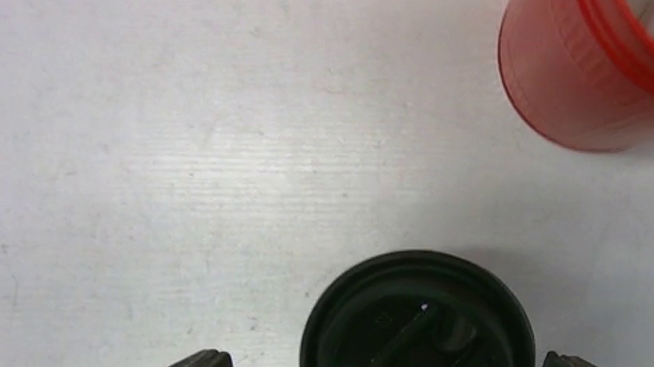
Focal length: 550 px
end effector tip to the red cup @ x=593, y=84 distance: 11.2 centimeters.
